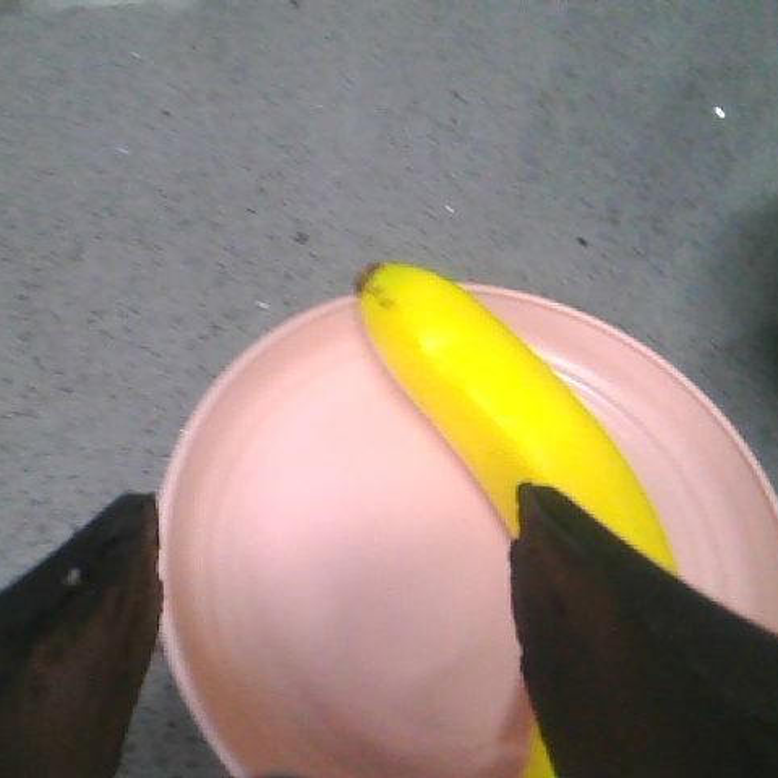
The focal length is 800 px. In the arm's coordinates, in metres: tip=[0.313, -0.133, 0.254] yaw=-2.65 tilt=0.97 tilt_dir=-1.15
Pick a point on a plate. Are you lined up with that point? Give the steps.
Plate: pixel (341, 632)
Spot straight below the gripper: (270, 740)
Error right in the image ~ 0.022 m
Error up in the image ~ 0.034 m
Image right, in the arm's axes = (cos(yaw), sin(yaw)) = (cos(-2.65), sin(-2.65)) = (-0.882, -0.472)
Image up, in the arm's axes = (-sin(yaw), cos(yaw)) = (0.472, -0.882)
Move = error right * image right + error up * image up = 0.022 * (-0.882, -0.472) + 0.034 * (0.472, -0.882) = (-0.003, -0.040) m
New position = tip + move = (0.313, -0.133) + (-0.003, -0.040) = (0.310, -0.173) m
Distance to move = sqrt((-0.003)**2 + (-0.040)**2) = 0.040 m
Lined up (within 0.02 m)? 0.040 >= 0.02, so no
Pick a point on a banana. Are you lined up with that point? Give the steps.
Banana: pixel (503, 409)
Spot straight below the gripper: (270, 740)
Error right in the image ~ 0.064 m
Error up in the image ~ 0.087 m
Image right, in the arm's axes = (cos(yaw), sin(yaw)) = (cos(-2.65), sin(-2.65)) = (-0.882, -0.472)
Image up, in the arm's axes = (-sin(yaw), cos(yaw)) = (0.472, -0.882)
Move = error right * image right + error up * image up = 0.064 * (-0.882, -0.472) + 0.087 * (0.472, -0.882) = (-0.015, -0.107) m
New position = tip + move = (0.313, -0.133) + (-0.015, -0.107) = (0.298, -0.240) m
Distance to move = sqrt((-0.015)**2 + (-0.107)**2) = 0.108 m
Lined up (within 0.02 m)? 0.108 >= 0.02, so no
